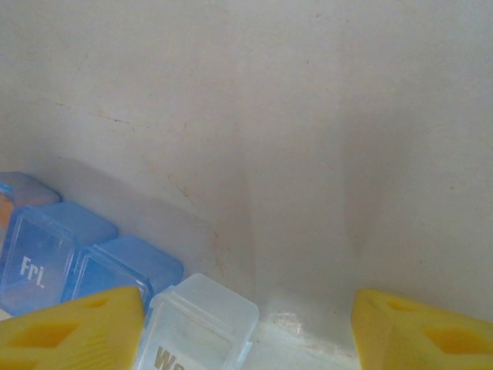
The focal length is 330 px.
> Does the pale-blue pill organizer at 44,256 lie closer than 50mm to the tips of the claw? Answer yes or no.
No
